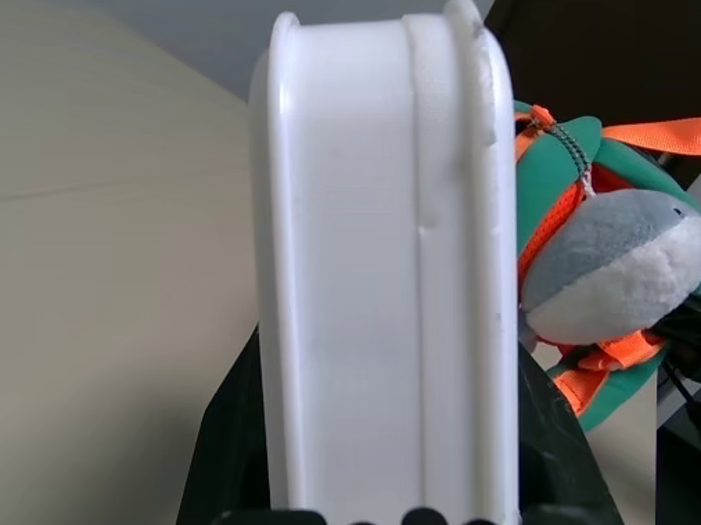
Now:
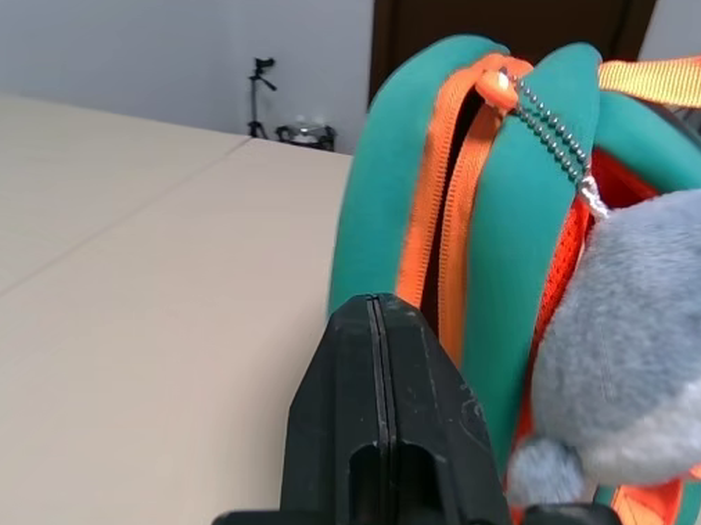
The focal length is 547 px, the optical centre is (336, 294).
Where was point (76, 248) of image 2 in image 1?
[173, 172]
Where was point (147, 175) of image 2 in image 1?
[238, 143]
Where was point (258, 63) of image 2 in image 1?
hidden
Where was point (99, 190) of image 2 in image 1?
[197, 137]
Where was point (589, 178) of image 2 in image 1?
moved
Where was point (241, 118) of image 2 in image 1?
hidden
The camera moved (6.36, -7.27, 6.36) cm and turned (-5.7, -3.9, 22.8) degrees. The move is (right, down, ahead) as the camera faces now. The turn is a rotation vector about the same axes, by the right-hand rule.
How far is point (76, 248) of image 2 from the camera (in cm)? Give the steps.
Match in image 1: (173, 172)
Lens distortion: small
Without the rotation = (173, 172) rotated by (5.7, 3.9, -22.8) degrees = (164, 184)
Parallax in x = 164 − 76 = 88 px
Pixels from centre = 164 − 336 = -172 px
Depth = (focal length × move right − pixels from centre × move ahead) ÷ parallax = (547 × 6.36 − (-172) × 6.36) ÷ 88 = (3478.92 − (-1093.92)) ÷ 88 = 4572.84 ÷ 88 = 52.0 cm
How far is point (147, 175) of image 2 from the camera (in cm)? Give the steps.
Match in image 1: (238, 143)
Lens distortion: small
Without the rotation = (238, 143) rotated by (5.7, 3.9, -22.8) degrees = (211, 130)
Parallax in x = 211 − 147 = 64 px
Pixels from centre = 211 − 336 = -125 px
Depth = (focal length × move right − pixels from centre × move ahead) ÷ parallax = (547 × 6.36 − (-125) × 6.36) ÷ 64 = (3478.92 − (-795)) ÷ 64 = 4273.92 ÷ 64 = 66.8 cm
